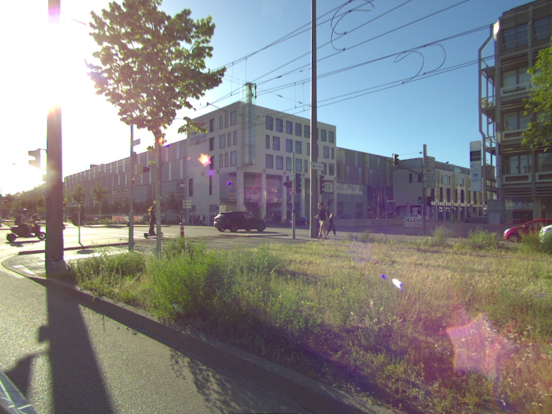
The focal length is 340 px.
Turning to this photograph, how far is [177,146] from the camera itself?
75.3 metres

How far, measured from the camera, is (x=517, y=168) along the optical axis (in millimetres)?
37718

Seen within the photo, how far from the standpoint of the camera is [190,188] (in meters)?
71.3

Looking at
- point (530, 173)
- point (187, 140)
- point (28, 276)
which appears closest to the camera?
point (28, 276)

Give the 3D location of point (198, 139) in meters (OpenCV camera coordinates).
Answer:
(-15.53, -13.17, 68.36)

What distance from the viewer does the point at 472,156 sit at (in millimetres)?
36172

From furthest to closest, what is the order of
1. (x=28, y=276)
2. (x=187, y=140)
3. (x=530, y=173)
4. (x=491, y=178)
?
(x=187, y=140) > (x=491, y=178) > (x=530, y=173) > (x=28, y=276)

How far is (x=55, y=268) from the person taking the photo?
881 cm

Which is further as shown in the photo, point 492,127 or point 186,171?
point 186,171

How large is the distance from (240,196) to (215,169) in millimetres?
8943

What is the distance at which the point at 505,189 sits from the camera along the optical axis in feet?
107

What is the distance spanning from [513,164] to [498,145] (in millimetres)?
7946

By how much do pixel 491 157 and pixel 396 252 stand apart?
1269 inches

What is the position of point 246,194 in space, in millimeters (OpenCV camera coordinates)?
(-5521, -2279, 64510)

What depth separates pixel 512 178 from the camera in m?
33.3

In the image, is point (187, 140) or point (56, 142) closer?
point (56, 142)

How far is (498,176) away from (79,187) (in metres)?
58.8

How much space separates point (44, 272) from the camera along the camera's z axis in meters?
8.19

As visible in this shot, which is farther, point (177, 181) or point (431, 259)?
point (177, 181)

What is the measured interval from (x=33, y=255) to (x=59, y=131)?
4582 millimetres

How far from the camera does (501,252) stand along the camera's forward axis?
11.6 meters

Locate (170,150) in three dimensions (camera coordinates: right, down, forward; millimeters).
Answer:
(-23885, -12308, 77237)

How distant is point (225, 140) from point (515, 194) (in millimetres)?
44648
